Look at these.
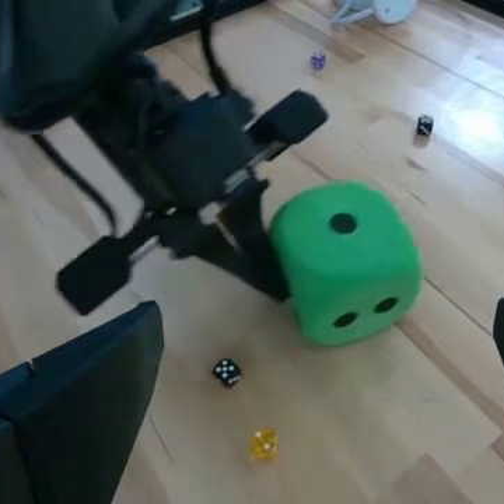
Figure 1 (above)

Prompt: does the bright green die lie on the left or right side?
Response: right

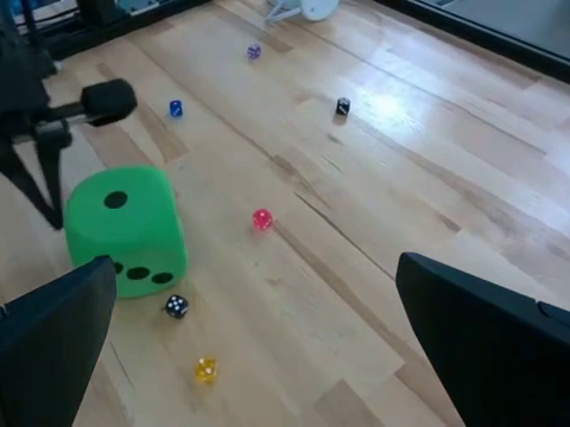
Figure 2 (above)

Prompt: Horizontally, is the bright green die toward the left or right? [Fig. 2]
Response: left

